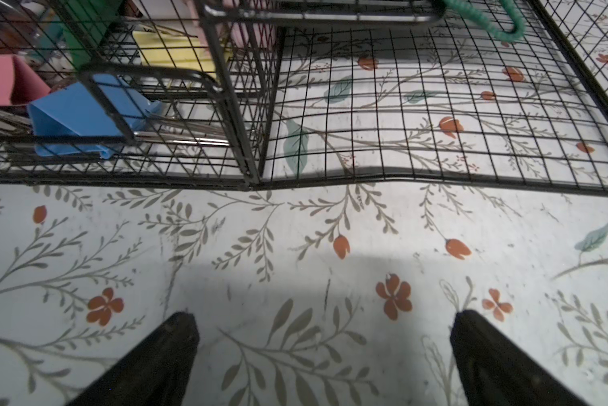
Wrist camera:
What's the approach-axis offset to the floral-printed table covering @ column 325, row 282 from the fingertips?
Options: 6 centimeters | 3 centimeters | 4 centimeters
3 centimeters
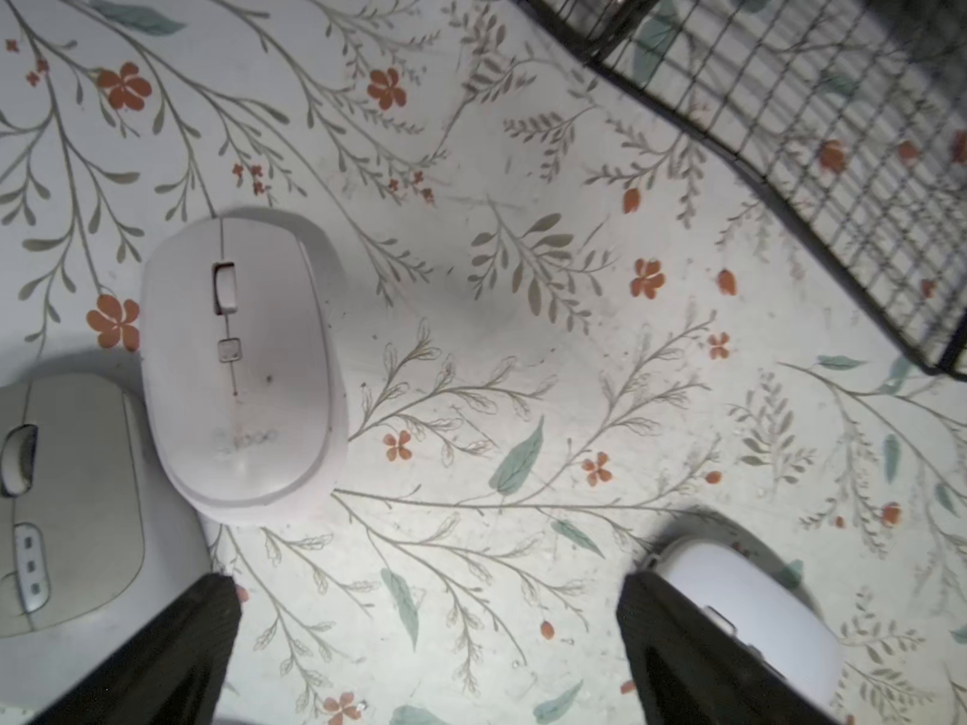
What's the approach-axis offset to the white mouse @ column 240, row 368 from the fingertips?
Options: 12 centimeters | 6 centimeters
6 centimeters
